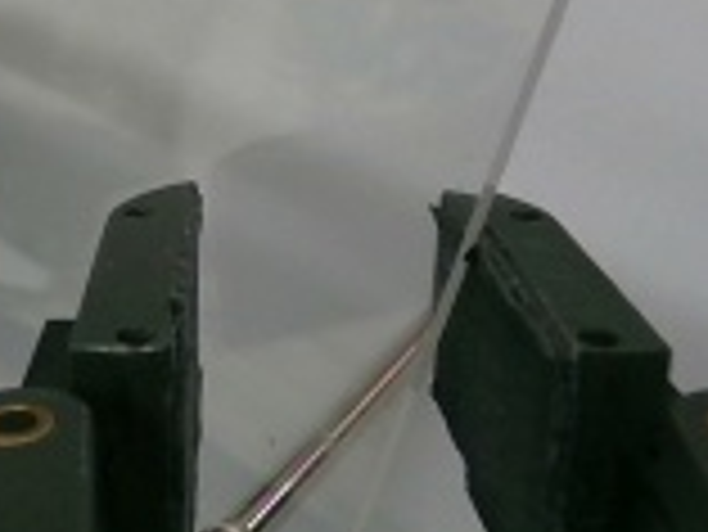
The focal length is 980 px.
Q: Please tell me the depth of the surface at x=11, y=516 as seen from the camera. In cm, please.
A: 6.2 centimetres
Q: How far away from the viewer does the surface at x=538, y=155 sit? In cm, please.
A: 19.4 centimetres
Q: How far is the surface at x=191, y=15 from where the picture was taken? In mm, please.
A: 218 millimetres
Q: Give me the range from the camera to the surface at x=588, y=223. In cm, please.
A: 18.5 centimetres
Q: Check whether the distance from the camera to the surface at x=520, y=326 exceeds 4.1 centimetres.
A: Yes
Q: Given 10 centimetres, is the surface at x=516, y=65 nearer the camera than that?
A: No
